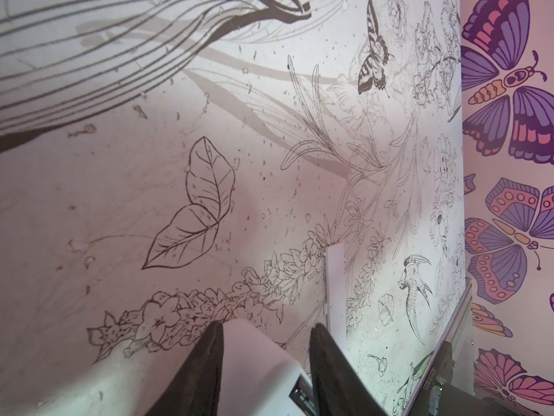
Between the spot at [76, 392] and the spot at [532, 283], what's the distance?
(A) 439 millimetres
(B) 723 millimetres

B

Which is at a greater distance from the camera, the spot at [92, 180] or the spot at [362, 221]?
(A) the spot at [362, 221]
(B) the spot at [92, 180]

A

Between the spot at [144, 396] and the spot at [28, 349], which is nearer the lens?
(A) the spot at [28, 349]
(B) the spot at [144, 396]

A

Length of the straight line joining the spot at [28, 349] and the spot at [154, 146]?
(A) 41 millimetres
(B) 84 millimetres

B

Estimate how far from the lens the spot at [154, 146] is.
(A) 218 millimetres
(B) 24 millimetres
(C) 50 millimetres
(D) 105 millimetres

D

